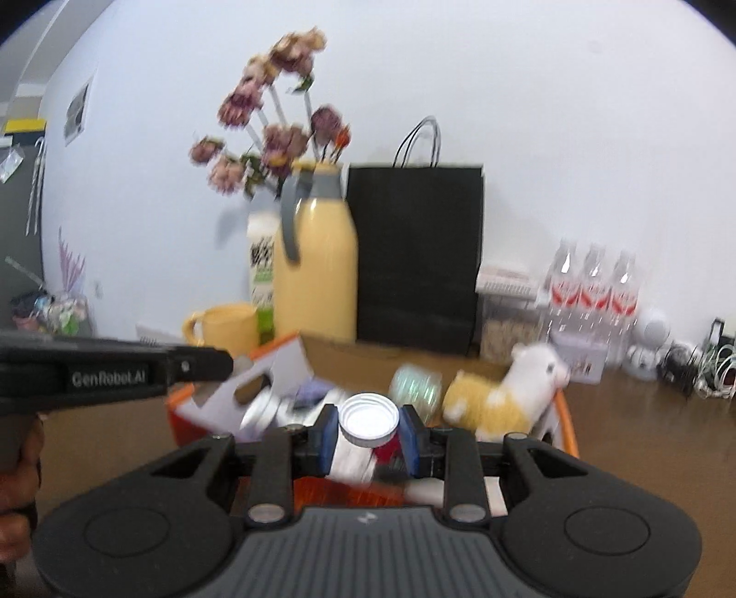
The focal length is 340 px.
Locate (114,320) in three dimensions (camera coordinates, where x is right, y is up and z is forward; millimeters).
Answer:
(-1149, 52, 1236)

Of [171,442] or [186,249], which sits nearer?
[171,442]

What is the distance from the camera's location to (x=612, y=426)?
359mm

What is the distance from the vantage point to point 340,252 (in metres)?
0.504

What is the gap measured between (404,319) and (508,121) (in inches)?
17.56

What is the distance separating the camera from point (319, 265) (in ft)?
1.624

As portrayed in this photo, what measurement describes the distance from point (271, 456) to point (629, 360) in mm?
701

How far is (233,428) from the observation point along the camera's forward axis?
0.324 metres

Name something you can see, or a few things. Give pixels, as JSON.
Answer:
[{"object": "white ribbed screw cap", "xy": [368, 417]}]

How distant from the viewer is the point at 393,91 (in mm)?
594

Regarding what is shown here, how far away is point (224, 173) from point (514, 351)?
55.5 centimetres

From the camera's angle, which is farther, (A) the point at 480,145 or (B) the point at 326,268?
(A) the point at 480,145

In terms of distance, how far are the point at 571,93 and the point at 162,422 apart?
87.3cm

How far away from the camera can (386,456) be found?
29.2 centimetres

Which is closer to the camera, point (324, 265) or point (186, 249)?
point (324, 265)

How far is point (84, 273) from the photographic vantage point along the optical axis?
4.198ft

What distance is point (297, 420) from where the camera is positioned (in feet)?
0.939

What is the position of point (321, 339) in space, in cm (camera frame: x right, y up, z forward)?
(-6.1, -1.0, 44.4)
